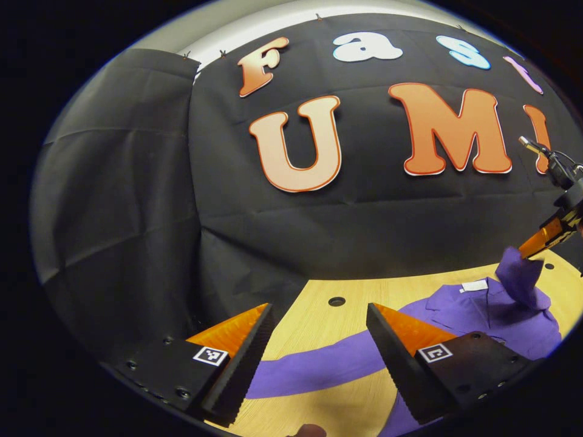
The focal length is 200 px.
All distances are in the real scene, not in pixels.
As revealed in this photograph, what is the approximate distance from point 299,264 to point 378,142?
575mm

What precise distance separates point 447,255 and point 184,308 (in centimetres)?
105.9

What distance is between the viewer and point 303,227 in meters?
0.68

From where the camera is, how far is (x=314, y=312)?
1.761ft

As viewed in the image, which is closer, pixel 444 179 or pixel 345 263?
pixel 444 179

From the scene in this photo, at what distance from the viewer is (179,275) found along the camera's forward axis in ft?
2.21

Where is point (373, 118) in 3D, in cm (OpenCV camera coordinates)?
(22.4, -33.4, 45.8)

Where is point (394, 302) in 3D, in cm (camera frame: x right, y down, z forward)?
(30.8, 29.6, 48.4)

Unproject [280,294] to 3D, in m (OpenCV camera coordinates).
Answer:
(-0.057, 0.391, 0.822)

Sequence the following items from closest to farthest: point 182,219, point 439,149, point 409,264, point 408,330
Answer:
point 408,330 → point 439,149 → point 409,264 → point 182,219

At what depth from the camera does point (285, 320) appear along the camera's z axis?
51.7 cm

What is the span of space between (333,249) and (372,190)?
27.7cm

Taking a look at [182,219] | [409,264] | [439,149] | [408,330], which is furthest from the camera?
[182,219]

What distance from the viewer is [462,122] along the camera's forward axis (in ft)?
1.06

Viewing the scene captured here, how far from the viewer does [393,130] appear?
0.45m

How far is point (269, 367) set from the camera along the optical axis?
0.32m

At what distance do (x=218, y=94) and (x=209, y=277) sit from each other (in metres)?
0.92

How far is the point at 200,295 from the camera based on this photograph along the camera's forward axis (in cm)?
74.6

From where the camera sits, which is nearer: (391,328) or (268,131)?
(391,328)

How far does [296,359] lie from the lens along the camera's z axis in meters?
0.33

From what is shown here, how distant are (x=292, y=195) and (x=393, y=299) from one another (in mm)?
515

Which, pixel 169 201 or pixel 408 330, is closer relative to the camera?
pixel 408 330

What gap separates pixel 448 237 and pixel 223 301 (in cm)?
97.8
